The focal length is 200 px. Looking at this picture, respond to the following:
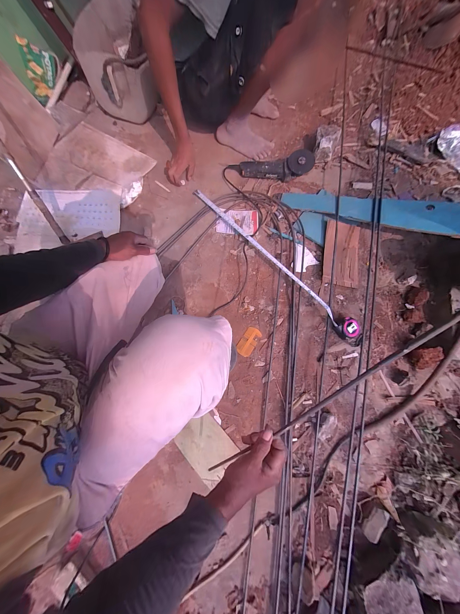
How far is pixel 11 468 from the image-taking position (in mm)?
149

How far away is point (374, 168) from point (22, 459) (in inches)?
48.86

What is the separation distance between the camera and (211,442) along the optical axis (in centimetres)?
60.5

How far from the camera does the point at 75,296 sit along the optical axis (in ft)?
1.31

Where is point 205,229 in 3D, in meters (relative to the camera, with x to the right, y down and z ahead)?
(-0.095, -0.305, 0.779)

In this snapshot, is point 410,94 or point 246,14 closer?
point 246,14

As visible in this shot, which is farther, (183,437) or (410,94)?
(410,94)

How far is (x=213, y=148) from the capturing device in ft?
2.86

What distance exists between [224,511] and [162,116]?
1351 millimetres

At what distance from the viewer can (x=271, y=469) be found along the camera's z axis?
0.33 metres

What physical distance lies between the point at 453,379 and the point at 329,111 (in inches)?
46.39

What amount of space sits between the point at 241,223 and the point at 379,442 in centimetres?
88.2

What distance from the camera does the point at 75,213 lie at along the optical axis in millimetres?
781

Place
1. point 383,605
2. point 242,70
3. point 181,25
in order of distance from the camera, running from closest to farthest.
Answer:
point 383,605
point 181,25
point 242,70

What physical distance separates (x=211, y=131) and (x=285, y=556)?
1469mm

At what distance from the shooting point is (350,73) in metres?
0.94

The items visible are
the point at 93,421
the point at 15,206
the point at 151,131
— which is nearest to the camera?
the point at 93,421

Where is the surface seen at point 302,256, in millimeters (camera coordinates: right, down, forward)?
(279, -196, 767)

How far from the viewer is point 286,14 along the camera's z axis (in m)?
0.49

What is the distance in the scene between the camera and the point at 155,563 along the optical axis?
260 mm

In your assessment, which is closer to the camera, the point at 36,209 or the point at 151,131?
the point at 36,209

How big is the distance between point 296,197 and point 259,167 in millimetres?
189

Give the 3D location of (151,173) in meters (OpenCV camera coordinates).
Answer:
(-0.335, -0.565, 0.845)
